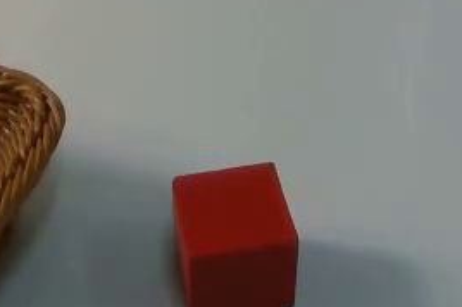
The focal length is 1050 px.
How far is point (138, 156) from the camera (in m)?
0.57
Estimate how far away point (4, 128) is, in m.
0.51
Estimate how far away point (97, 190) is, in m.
0.56
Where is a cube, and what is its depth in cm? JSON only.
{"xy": [233, 221], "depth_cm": 46.8}
